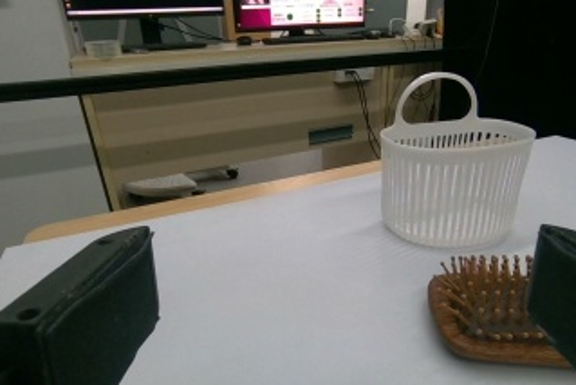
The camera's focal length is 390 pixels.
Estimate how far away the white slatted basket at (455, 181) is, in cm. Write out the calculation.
Actual size ≈ 12.4 cm
Edges: (381, 144), (521, 181)
Size in the image = √((521 - 381)² + (181 - 144)²) = 145 px
Depth = focal length × actual size / size in the image = 390 × 12.4 / 145 = 33.4 cm
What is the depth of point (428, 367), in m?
0.227
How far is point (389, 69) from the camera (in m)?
1.631
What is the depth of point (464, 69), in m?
1.438
